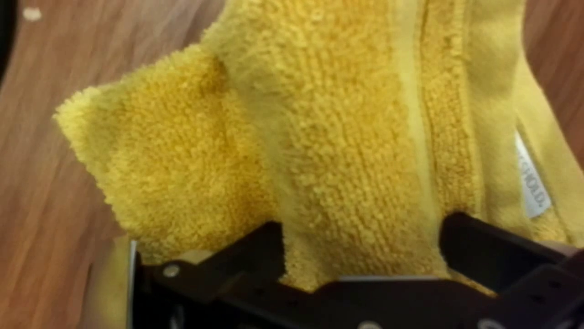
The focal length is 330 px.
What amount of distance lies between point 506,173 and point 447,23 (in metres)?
0.059

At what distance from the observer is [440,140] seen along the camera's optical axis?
12.1 centimetres

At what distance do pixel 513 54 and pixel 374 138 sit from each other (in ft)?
0.188

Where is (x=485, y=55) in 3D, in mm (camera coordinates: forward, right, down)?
(116, 66, -38)

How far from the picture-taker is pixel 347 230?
0.379 ft

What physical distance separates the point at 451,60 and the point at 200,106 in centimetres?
8.9

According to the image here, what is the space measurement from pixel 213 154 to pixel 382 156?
0.059 metres

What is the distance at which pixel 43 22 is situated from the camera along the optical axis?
0.421 feet

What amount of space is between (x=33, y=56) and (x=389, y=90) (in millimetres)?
135

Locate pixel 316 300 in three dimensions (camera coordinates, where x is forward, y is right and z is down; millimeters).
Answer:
(78, 5, 31)

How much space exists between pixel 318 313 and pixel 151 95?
0.279ft

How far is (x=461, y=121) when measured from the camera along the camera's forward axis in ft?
0.395

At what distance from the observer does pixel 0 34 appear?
128 mm

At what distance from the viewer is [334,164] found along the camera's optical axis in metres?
0.110

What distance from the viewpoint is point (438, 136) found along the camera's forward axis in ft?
0.396

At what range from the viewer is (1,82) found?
131 millimetres

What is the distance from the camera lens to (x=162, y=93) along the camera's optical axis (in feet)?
0.365

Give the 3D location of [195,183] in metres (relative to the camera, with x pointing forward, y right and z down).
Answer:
(0.118, -0.035, 0.006)
